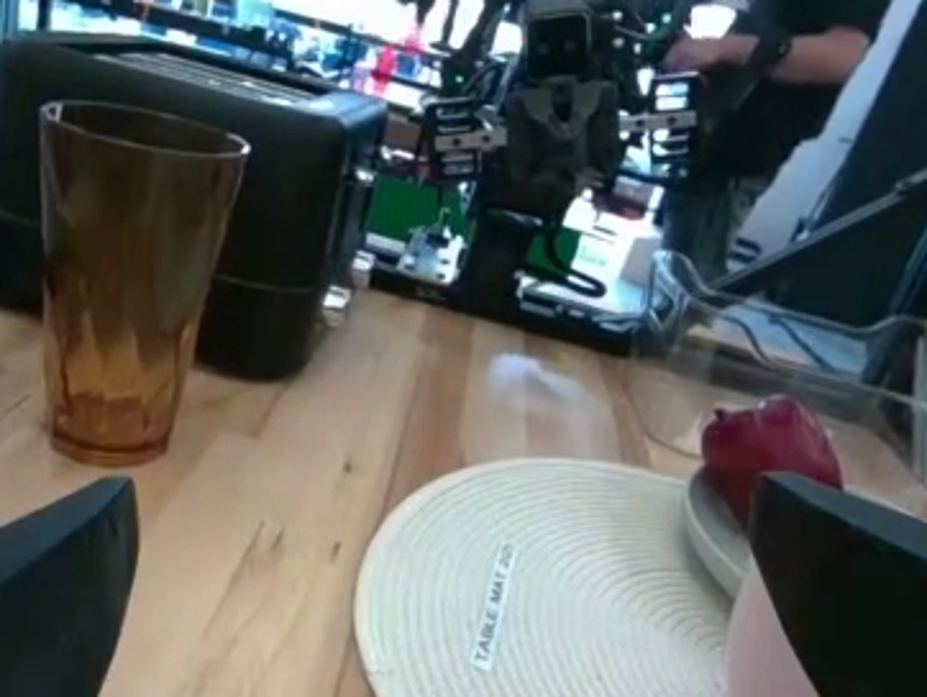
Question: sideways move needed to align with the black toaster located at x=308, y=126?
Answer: left: 4.9 cm

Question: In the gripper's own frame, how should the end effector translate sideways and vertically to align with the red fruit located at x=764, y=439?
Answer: right: 21.2 cm, down: 14.2 cm

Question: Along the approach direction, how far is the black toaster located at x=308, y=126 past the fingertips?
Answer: ~40.9 cm

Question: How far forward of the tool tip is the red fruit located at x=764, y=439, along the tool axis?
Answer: ~33.2 cm

